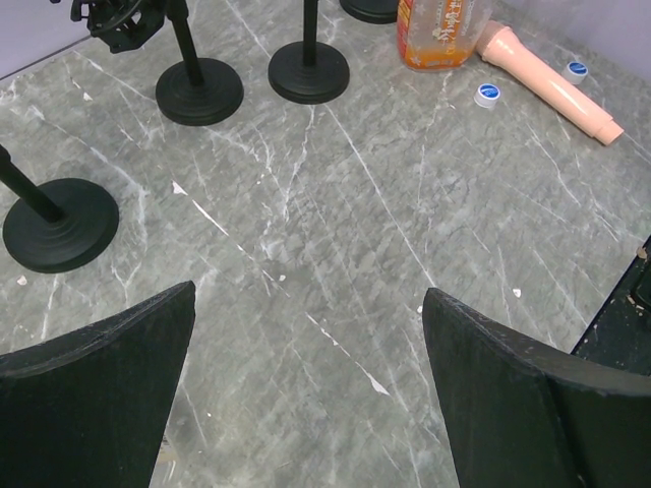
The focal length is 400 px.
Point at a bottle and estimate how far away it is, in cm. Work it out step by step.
Pixel: (439, 31)
Edge pixels: (398, 35), (479, 35)
Span in the image = 479 - 398 = 81 px
Physical span: about 10.5 cm
Depth = focal length * physical span / span in the image = 400 * 10.5 / 81 = 51.9 cm
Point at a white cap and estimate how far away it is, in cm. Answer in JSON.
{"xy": [486, 96], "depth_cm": 52.4}
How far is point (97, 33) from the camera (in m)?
0.337
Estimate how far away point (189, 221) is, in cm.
43.2
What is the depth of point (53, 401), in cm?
7.2
